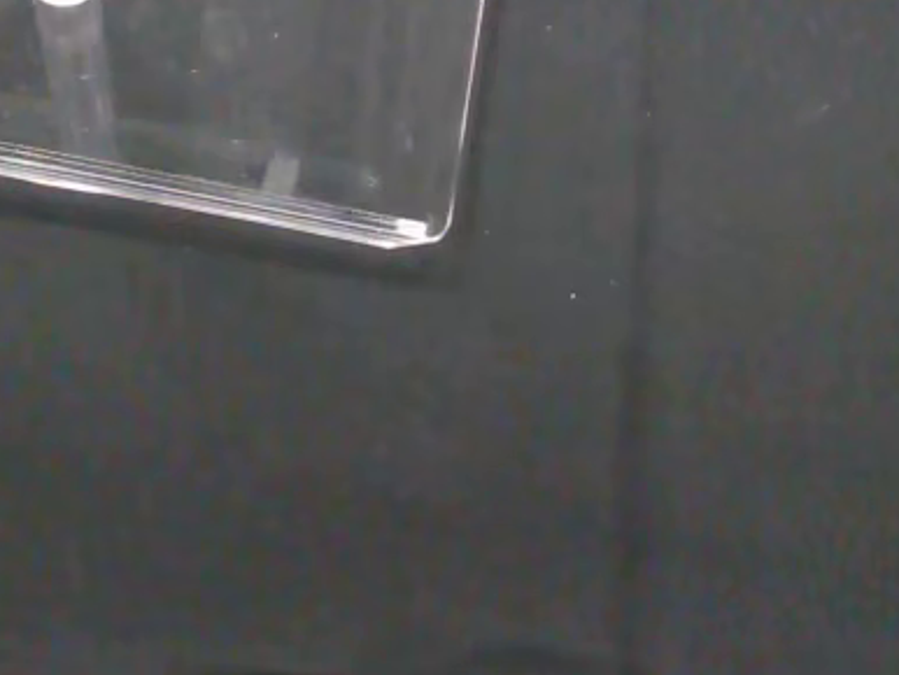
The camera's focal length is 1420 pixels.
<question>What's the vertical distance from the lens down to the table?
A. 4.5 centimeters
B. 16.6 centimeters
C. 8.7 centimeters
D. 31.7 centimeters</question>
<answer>D</answer>
